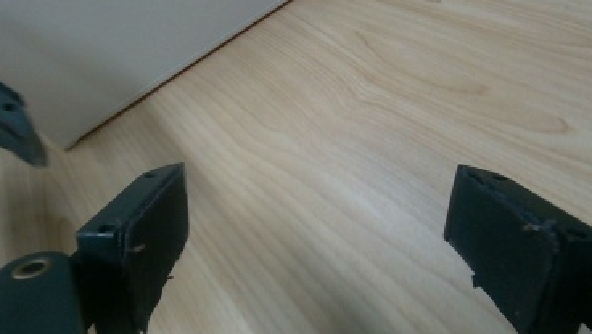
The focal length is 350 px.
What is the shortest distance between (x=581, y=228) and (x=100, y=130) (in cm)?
26.4

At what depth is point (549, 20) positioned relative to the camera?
8.51 inches

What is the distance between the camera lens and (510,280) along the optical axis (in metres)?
0.077

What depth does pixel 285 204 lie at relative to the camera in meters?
0.176

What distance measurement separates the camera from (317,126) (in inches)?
8.00

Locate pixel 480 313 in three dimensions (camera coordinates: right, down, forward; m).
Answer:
(0.068, 0.054, 0.130)

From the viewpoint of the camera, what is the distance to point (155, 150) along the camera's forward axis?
220 mm

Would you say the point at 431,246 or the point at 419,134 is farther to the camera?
the point at 419,134

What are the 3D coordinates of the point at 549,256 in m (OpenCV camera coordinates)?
(0.047, 0.017, 0.067)

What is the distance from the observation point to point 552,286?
0.067 m

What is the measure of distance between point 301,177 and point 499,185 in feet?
0.359

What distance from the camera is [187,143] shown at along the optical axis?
0.217m

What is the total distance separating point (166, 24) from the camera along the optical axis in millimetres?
236

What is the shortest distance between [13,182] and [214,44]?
0.171 metres

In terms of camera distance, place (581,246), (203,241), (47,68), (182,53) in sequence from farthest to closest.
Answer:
(182,53), (47,68), (203,241), (581,246)

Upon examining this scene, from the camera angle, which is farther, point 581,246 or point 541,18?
point 541,18

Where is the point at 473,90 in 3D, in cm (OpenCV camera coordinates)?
(9.7, -4.2, 19.5)

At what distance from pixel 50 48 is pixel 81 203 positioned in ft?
0.318

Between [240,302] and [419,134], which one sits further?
[419,134]

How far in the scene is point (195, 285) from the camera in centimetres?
16.0

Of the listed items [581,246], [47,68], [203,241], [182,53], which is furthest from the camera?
[182,53]

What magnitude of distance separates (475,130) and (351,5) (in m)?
0.148
